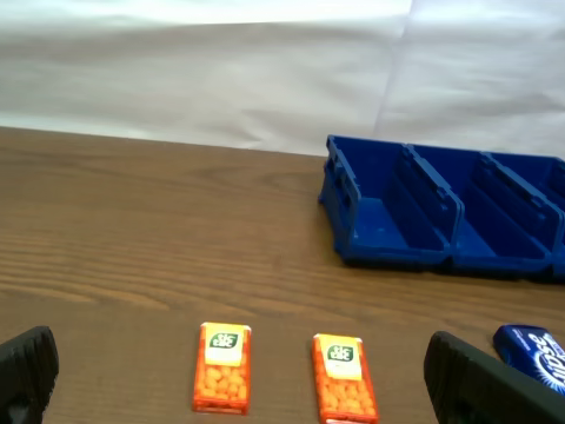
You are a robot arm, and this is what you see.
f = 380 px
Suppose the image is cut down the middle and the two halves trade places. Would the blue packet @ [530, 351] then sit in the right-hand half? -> no
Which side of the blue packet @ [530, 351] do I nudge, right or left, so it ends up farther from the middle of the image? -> left
